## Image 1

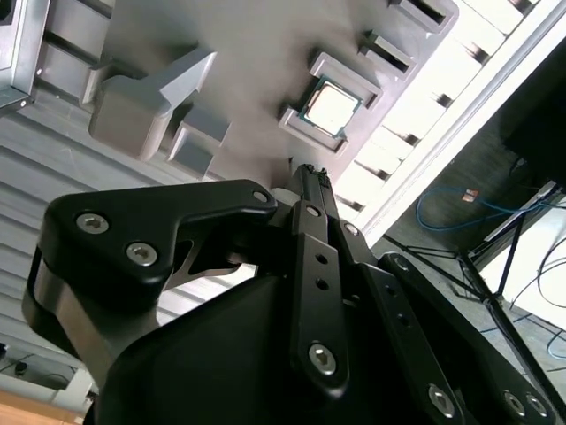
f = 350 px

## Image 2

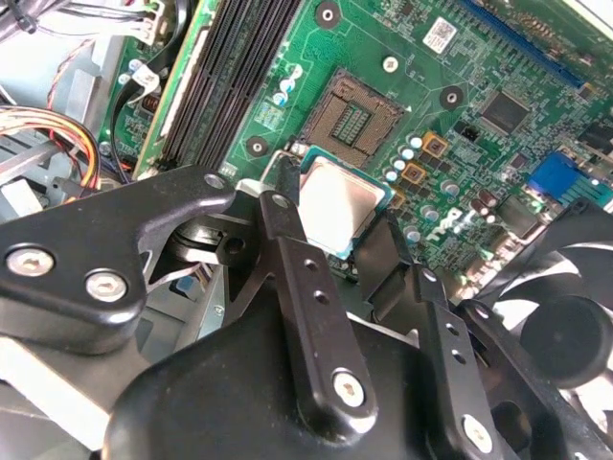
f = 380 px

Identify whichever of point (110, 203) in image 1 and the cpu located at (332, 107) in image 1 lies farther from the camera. the cpu located at (332, 107) in image 1
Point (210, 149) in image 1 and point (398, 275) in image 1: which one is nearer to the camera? point (398, 275) in image 1
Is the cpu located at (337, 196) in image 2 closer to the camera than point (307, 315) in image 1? no
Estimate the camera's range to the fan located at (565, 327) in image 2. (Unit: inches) 5.7 inches
